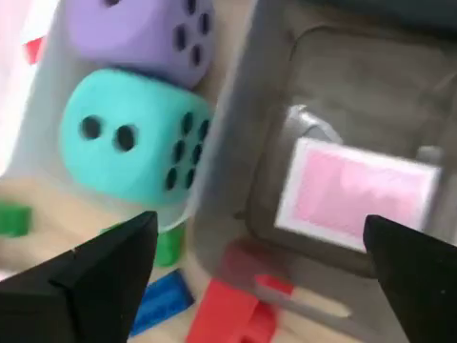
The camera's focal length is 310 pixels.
Prompt: If a divider were set up midway between the purple die at [143, 34] and the pink card at [358, 194], which compartment would the pink card at [358, 194] end up in, from the camera's view: left or right? Answer in JSON.
Response: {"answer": "right"}

Prompt: If the purple die at [143, 34] got shoved toward the pink card at [358, 194], would it move to the right from the camera's view? Answer in JSON.
Response: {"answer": "yes"}

